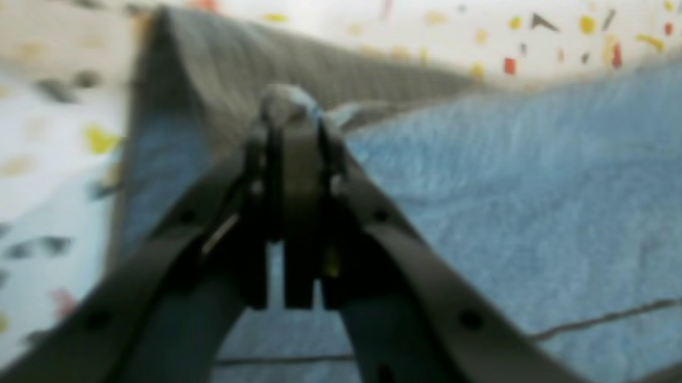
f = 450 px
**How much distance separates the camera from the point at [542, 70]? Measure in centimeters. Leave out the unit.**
26.8

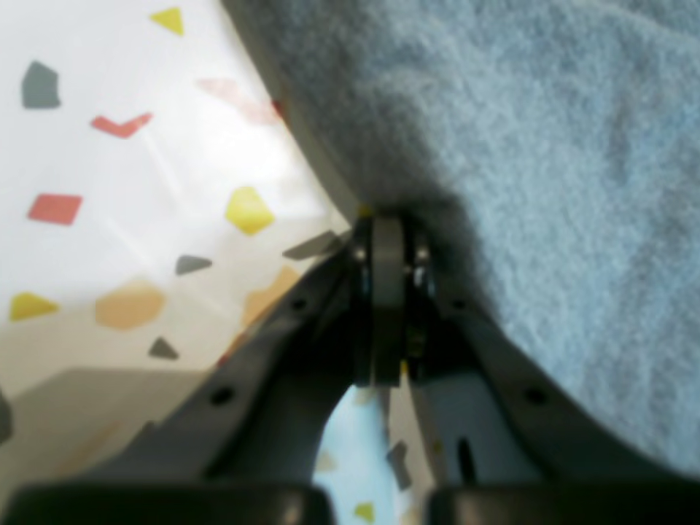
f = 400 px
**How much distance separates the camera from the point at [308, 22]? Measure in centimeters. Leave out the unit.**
10.0

